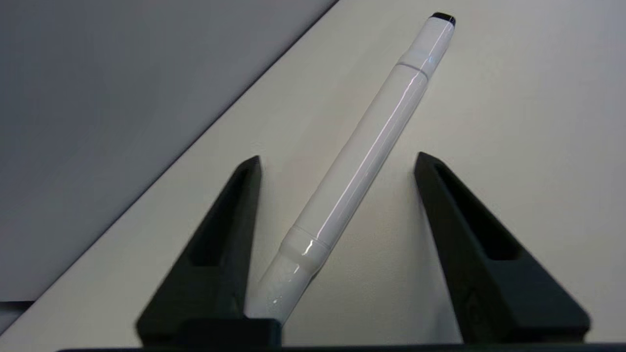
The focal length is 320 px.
Question: Out of the spot at pixel 32,254 and the spot at pixel 353,107, which one is the farther away?
Answer: The spot at pixel 353,107 is more distant.

Question: I want to know how far the marker located at 371,146 is from the camera. No need to be exact.
Answer: Close to 121 mm.

Question: Of the spot at pixel 117,323 and the spot at pixel 43,144, is the latter farther from the camera? Return a boolean.
Answer: False

Question: Need depth of the spot at pixel 10,196 from the camera. No need to be exact.
Answer: Approximately 91 mm.

